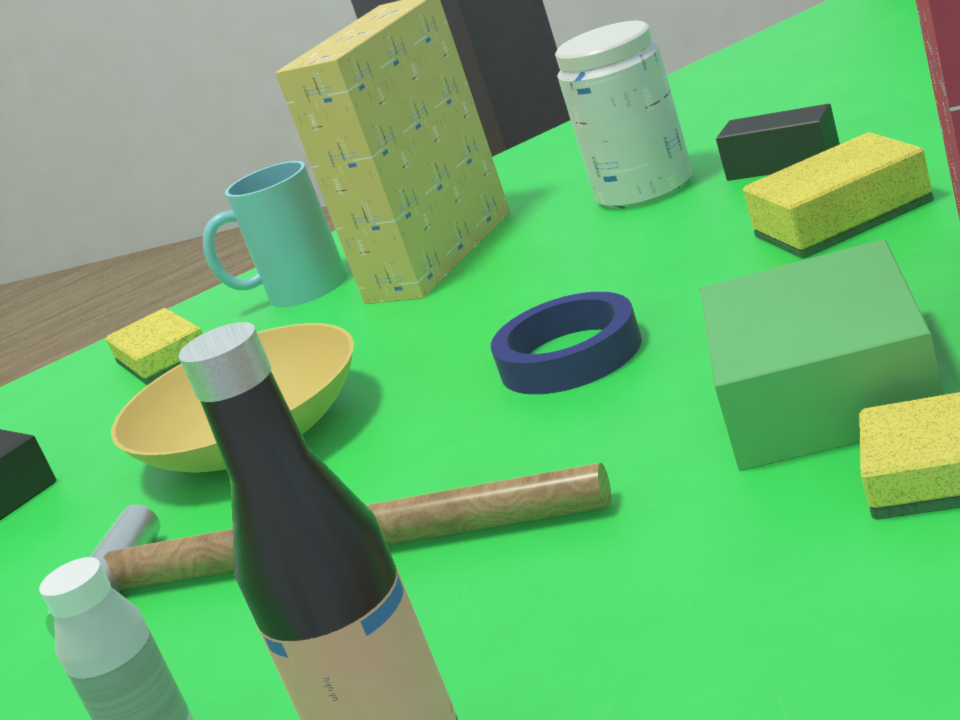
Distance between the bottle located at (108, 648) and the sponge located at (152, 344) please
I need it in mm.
555 mm

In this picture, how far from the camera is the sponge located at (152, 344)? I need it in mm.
1215 mm

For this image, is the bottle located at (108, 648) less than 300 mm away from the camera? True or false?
False

